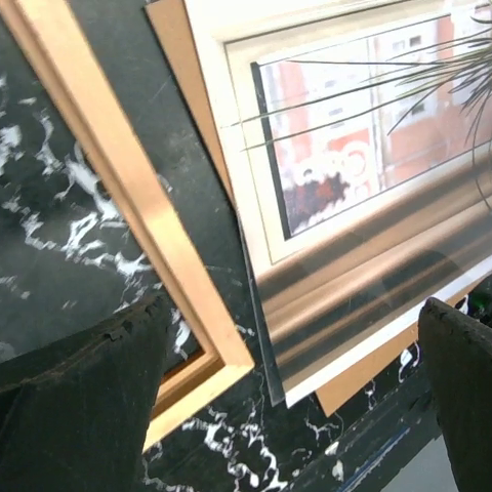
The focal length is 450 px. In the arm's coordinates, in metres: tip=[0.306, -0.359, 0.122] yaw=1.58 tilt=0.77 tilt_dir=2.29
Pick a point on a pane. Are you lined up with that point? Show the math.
Pane: pixel (358, 149)
Where the gripper would land if lowered vertically: (191, 231)
Error right in the picture ≈ 0.118 m
Error up in the picture ≈ 0.024 m
Picture right, in the arm's axes = (cos(yaw), sin(yaw)) = (cos(1.58), sin(1.58)) = (-0.009, 1.000)
Picture up, in the arm's axes = (-sin(yaw), cos(yaw)) = (-1.000, -0.009)
Move = error right · picture right + error up · picture up = 0.118 · (-0.009, 1.000) + 0.024 · (-1.000, -0.009) = (-0.025, 0.118) m
New position = tip + move = (0.306, -0.359) + (-0.025, 0.118) = (0.281, -0.241) m
Length of the move = √((-0.025)² + 0.118²) = 0.121 m
Lined up (within 0.02 m)? 0.121 ≥ 0.02, so no
